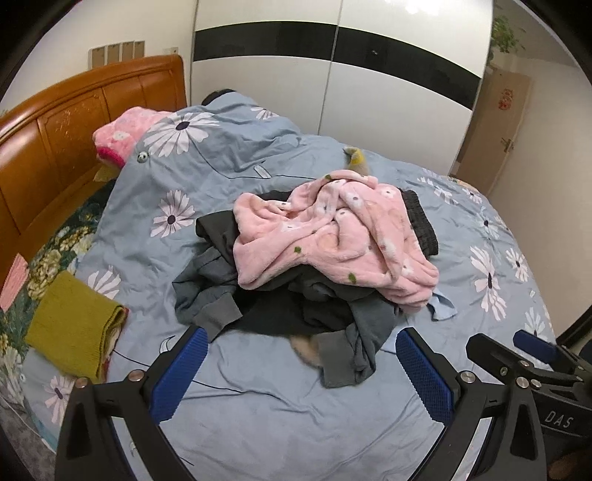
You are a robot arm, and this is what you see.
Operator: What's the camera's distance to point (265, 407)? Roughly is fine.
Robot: Approximately 319 mm.
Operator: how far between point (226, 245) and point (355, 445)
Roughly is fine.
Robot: I get 436 mm.
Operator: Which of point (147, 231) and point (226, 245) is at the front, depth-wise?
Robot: Point (226, 245) is nearer.
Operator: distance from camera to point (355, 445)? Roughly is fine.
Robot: Close to 280 mm.
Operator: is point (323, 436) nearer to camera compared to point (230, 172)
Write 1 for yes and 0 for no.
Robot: 1
